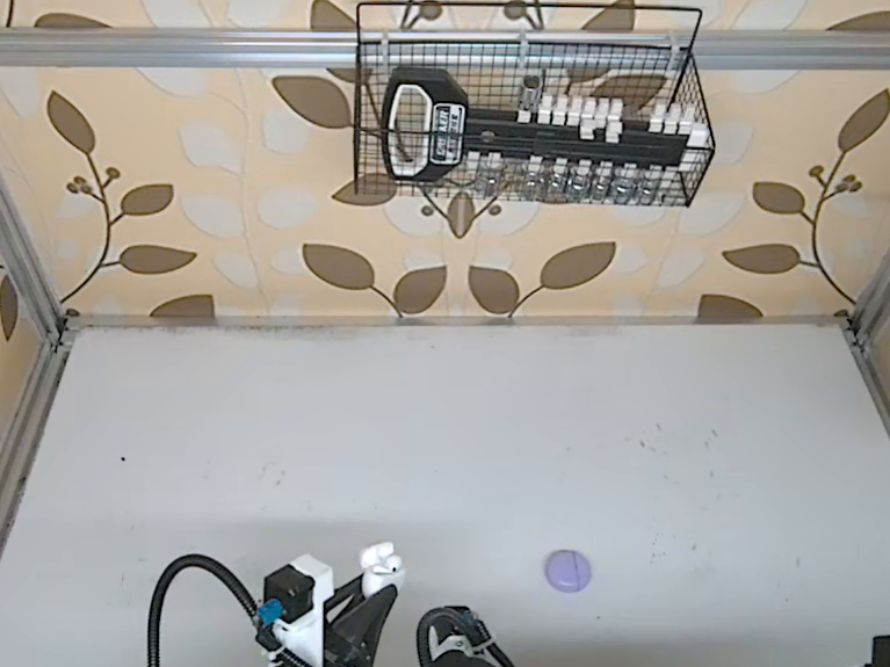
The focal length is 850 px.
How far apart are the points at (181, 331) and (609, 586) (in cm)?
68.3
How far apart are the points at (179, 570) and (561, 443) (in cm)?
56.0
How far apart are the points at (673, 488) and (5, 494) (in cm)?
84.0
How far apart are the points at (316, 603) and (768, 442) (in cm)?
70.1
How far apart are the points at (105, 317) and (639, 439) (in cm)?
78.6
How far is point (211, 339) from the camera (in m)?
1.222
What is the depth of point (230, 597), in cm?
63.9
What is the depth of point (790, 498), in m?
1.047
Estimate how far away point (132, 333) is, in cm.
122.5
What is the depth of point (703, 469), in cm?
106.9
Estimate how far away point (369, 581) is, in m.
0.733
